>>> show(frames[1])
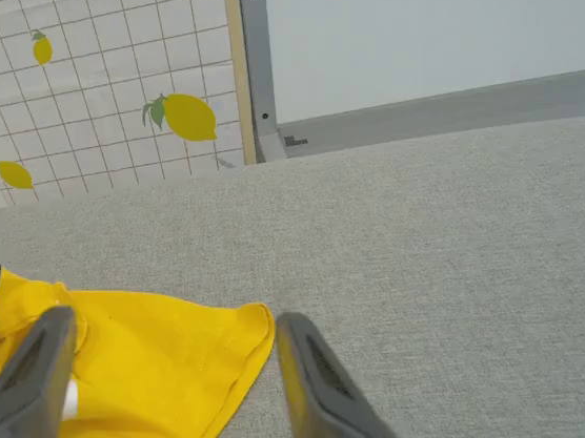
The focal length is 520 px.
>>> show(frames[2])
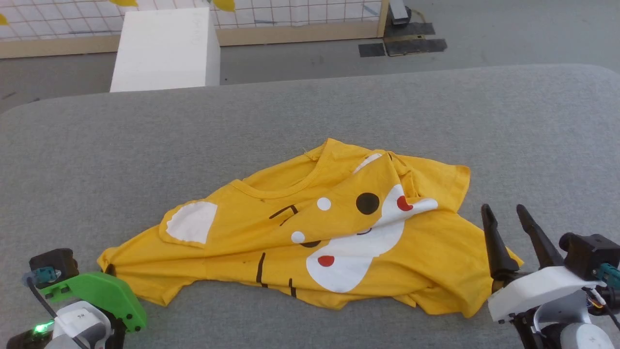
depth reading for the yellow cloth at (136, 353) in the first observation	22.7cm
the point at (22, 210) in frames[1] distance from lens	38.2cm
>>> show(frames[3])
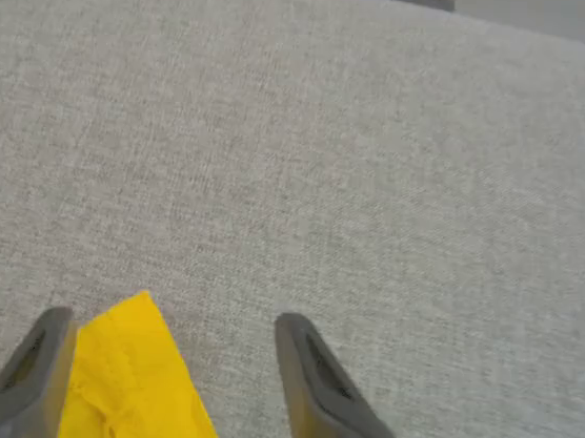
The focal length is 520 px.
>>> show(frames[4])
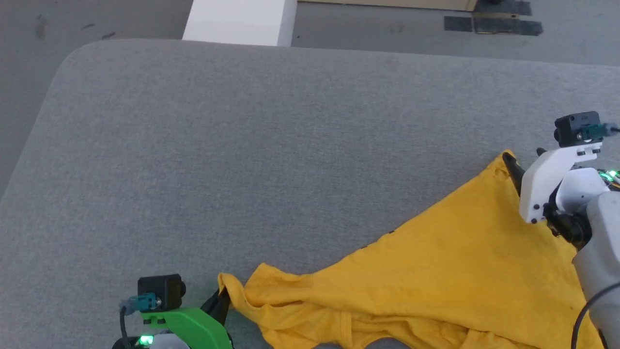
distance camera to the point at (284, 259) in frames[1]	29.8cm
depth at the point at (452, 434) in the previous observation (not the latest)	14.3cm
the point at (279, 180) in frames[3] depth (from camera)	17.3cm
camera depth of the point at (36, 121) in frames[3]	16.2cm
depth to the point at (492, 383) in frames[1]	22.2cm
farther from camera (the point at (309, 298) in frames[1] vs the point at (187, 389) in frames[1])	the point at (309, 298) in frames[1]
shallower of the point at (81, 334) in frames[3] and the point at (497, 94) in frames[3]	the point at (81, 334) in frames[3]
